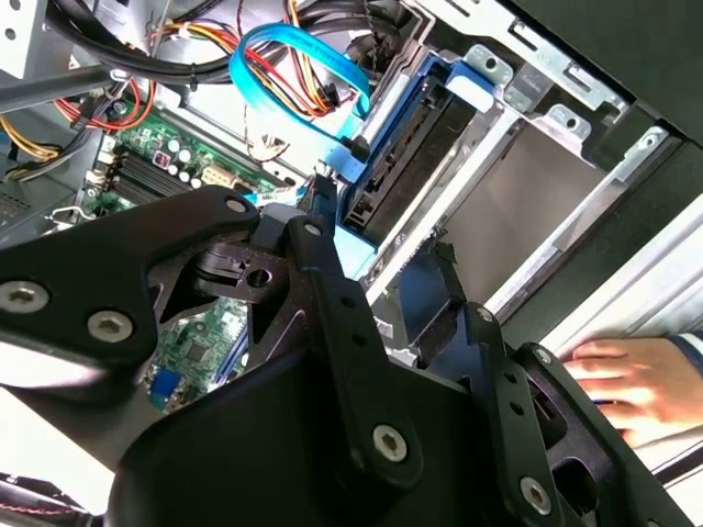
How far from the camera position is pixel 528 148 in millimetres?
261

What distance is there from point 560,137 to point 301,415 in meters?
0.15

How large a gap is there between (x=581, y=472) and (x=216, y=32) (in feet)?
0.81

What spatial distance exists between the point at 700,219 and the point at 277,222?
36.3 cm

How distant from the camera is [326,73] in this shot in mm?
274

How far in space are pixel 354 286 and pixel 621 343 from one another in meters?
0.38

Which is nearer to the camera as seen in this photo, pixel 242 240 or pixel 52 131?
pixel 242 240

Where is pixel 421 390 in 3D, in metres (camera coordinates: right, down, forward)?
(0.014, 0.026, 0.086)

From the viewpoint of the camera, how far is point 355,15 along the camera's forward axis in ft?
0.72

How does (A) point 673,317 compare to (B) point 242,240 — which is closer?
(B) point 242,240

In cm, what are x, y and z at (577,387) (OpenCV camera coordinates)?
(5.7, 3.2, 10.9)

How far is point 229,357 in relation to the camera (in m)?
0.40

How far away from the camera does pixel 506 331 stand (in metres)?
0.18

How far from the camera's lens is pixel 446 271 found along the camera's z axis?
13.6 centimetres

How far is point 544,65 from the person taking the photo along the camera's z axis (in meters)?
0.14

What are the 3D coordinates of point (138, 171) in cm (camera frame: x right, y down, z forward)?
(-15.3, -6.5, 31.3)

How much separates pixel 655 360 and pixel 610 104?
31.5 centimetres

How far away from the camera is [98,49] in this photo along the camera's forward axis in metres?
0.20

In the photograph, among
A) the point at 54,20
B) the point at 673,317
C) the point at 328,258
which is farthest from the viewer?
the point at 673,317

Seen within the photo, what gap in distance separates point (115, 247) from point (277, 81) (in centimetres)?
18.8

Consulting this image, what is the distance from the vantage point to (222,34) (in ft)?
0.74

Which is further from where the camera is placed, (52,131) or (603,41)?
(52,131)

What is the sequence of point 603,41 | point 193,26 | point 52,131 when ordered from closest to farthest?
point 603,41
point 193,26
point 52,131
